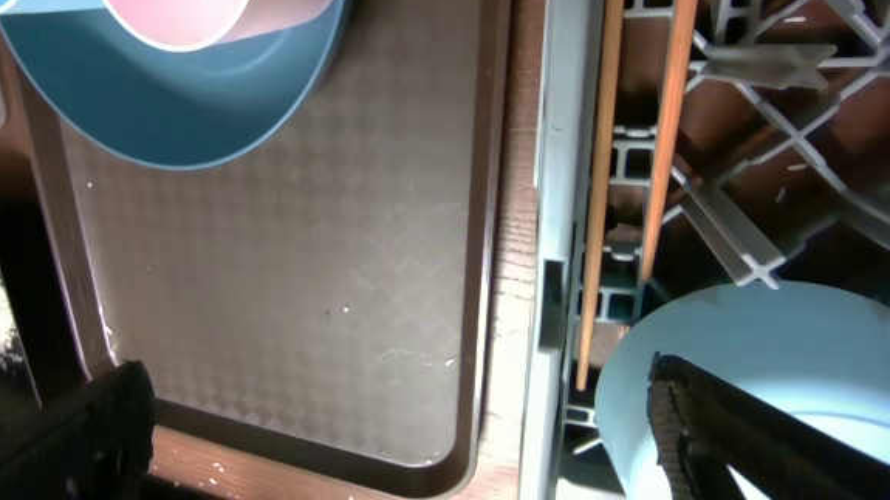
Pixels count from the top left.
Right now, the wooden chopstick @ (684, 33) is 16 centimeters from the gripper tips.
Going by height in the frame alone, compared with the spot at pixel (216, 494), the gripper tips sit higher.
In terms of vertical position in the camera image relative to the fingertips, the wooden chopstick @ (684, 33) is further up.
